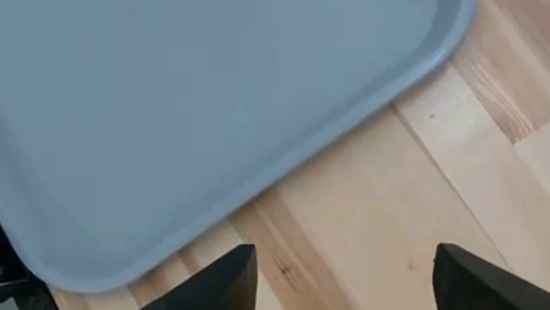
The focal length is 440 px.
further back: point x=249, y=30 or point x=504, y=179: Point x=249, y=30
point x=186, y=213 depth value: 30.1 centimeters
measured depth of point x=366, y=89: 28.5 centimeters
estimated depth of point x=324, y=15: 30.2 centimeters
